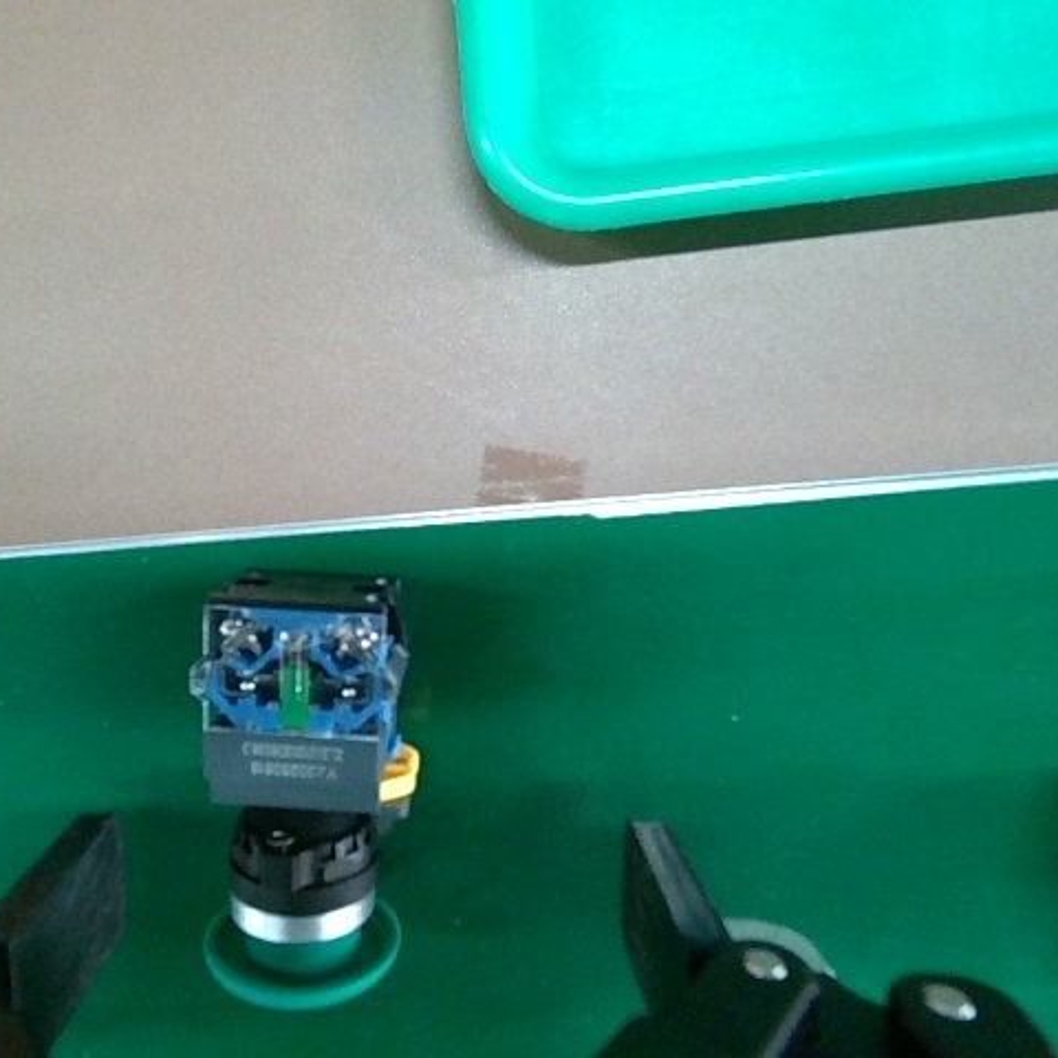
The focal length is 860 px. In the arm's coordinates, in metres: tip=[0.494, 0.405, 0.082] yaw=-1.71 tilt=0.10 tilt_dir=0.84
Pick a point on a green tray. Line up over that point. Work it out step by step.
Green tray: pixel (616, 111)
Spot straight below the gripper: (381, 843)
Offset right in the image: about 0.054 m
Offset up in the image: about 0.170 m
Image right, in the arm's axes = (cos(yaw), sin(yaw)) = (cos(-1.71), sin(-1.71)) = (-0.139, -0.990)
Image up, in the arm's axes = (-sin(yaw), cos(yaw)) = (0.990, -0.139)
Move = offset right * image right + offset up * image up = 0.054 * (-0.139, -0.990) + 0.170 * (0.990, -0.139) = (0.161, -0.077) m
Target = tip + move = (0.494, 0.405) + (0.161, -0.077) = (0.655, 0.328) m
Length of the move = sqrt(0.161^2 + (-0.077)^2) = 0.178 m
Lined up before moving (within 0.02 m)? 0.178 >= 0.02, so no
